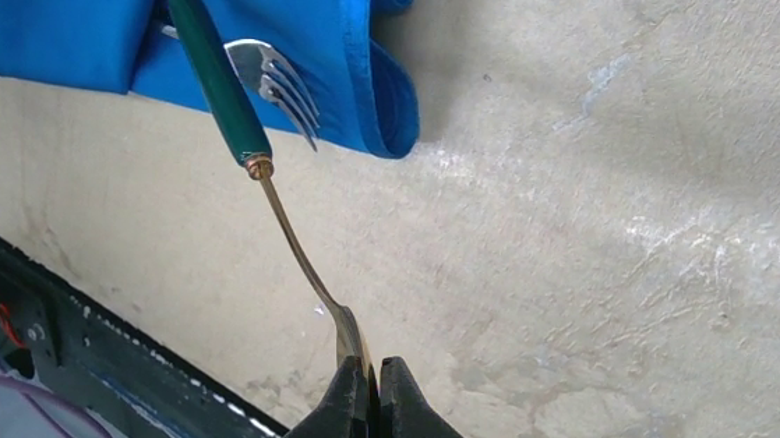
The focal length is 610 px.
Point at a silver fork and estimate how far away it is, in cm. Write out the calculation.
Pixel: (264, 71)
Edges: (231, 40), (319, 122)
Span in pixels = √((319 - 231)² + (122 - 40)²) = 120 px
Physical span ≈ 4.8 cm
Depth = focal length · physical span / span in pixels = 610 · 4.8 / 120 = 24.4 cm
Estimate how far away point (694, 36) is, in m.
0.16
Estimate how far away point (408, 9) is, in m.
0.20
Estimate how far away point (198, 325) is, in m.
0.36
